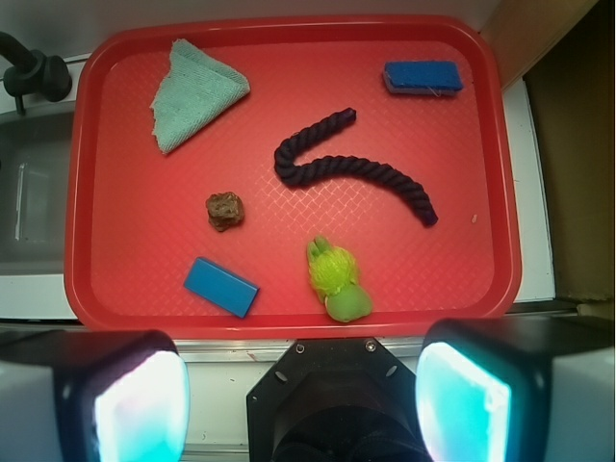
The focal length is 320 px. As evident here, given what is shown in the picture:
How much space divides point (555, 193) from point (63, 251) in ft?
1.630

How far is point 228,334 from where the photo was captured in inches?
11.26

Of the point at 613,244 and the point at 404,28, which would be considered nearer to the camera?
the point at 613,244

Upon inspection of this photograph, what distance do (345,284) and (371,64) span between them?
22.5cm

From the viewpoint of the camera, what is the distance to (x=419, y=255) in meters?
0.299

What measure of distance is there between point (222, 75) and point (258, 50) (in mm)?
47

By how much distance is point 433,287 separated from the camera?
0.972ft

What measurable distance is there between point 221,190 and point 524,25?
0.313 meters

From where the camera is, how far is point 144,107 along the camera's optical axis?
1.051 ft

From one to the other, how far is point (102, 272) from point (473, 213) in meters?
0.367

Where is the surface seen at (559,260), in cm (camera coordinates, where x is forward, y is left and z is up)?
(29.4, -26.4, -2.4)

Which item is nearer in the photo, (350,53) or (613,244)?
(613,244)

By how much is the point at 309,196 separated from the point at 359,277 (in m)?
0.090

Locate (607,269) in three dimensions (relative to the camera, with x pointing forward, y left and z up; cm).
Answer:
(23.7, -26.3, -2.8)

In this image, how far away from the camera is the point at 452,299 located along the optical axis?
0.295 m

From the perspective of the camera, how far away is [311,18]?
314 mm

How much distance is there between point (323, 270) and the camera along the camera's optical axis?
272 millimetres

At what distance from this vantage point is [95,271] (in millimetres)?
305

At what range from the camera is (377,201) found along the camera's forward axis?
1.000ft

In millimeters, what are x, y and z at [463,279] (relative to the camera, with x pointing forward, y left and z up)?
(296, -162, -42)

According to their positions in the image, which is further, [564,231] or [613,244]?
[564,231]
